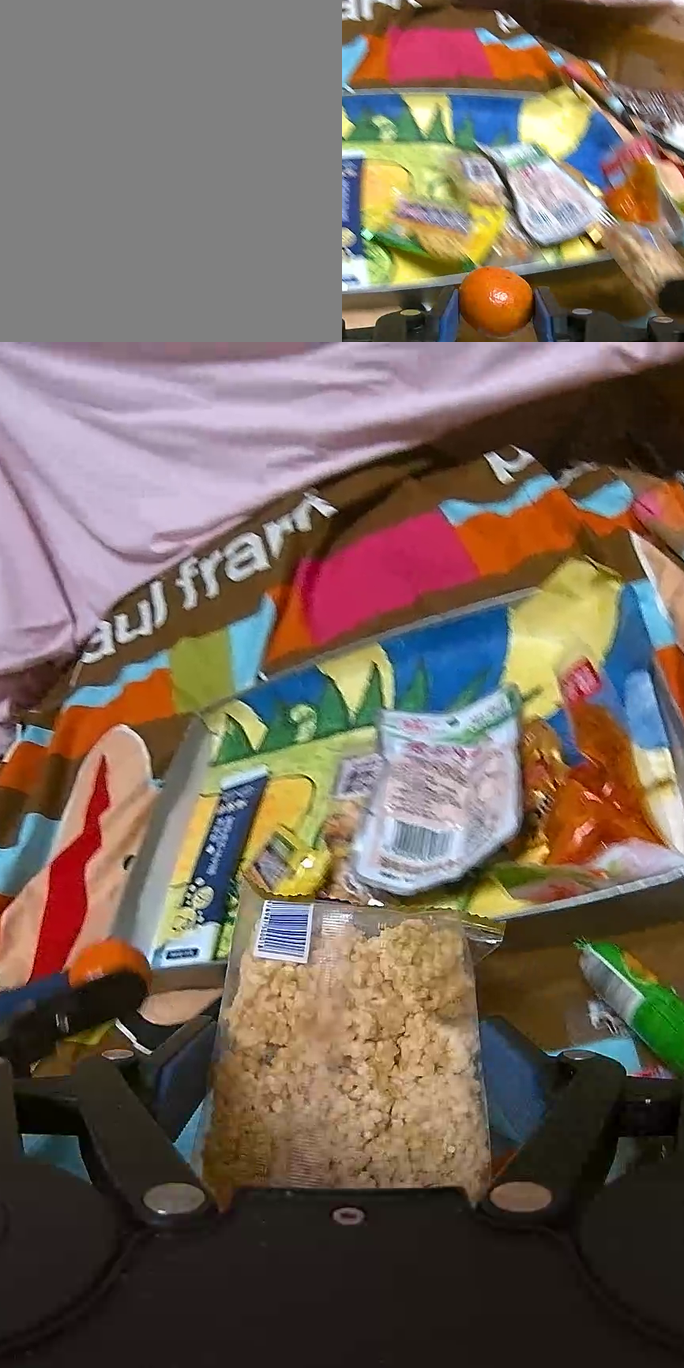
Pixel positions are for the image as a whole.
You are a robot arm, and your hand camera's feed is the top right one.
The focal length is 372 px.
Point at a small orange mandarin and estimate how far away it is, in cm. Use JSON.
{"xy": [496, 298], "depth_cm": 13.2}
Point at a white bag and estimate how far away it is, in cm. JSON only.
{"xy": [544, 190], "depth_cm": 35.1}
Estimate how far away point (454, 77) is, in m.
0.46
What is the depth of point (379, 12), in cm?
44.7
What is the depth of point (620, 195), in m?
0.33
